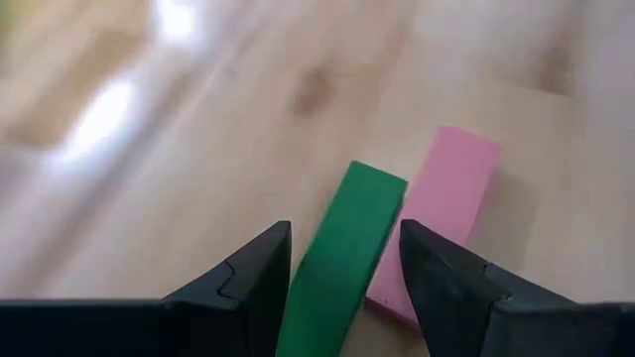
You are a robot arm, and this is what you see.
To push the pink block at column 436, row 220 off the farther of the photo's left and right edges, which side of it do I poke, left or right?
right
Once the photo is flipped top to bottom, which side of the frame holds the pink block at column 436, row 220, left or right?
right
